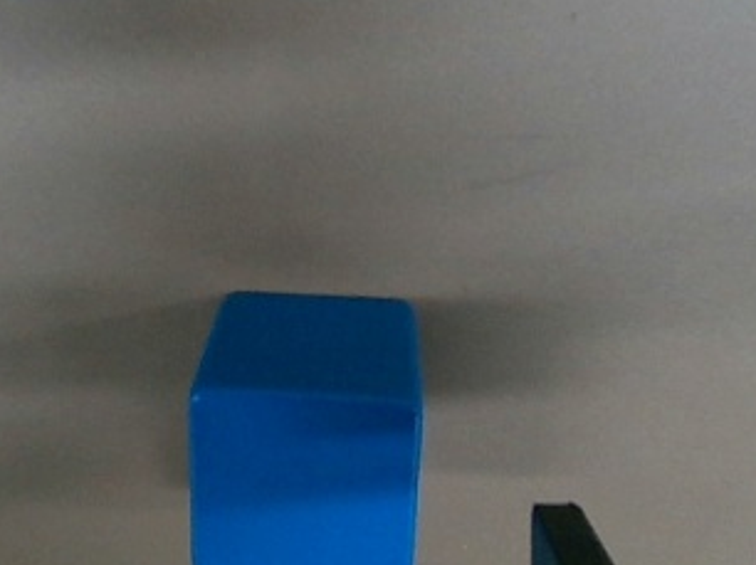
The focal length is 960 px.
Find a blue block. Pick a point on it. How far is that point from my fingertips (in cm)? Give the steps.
Where the fingertips would meet: at (251, 521), depth ≈ 16.4 cm
Blue block: at (307, 435), depth ≈ 20.7 cm
Ahead = object depth - fingertip depth = 20.7 - 16.4 = 4.3 cm
Right of the fingertips ≈ 0.9 cm
Down from the fingertips ≈ -0.3 cm
Distance = √(ahead² + right² + down²) = √(4.3² + 0.9² + (-0.3)²) = 4.4 cm
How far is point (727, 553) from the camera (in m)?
0.27
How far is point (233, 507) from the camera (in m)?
0.21
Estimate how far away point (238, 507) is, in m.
0.21
